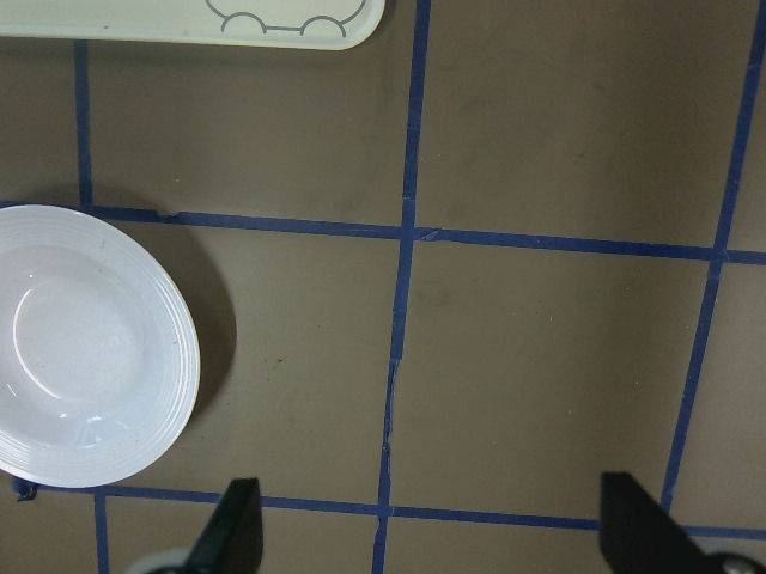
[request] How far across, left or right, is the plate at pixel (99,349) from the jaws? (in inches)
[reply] About 9.6 inches left.
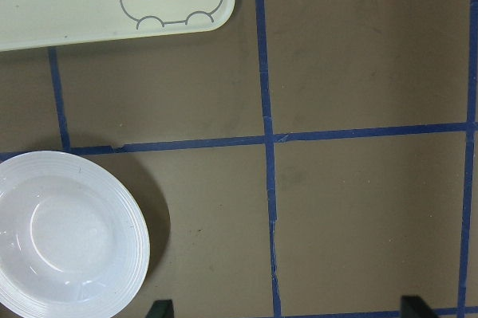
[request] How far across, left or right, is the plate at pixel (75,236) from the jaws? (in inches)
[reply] About 9.6 inches left.
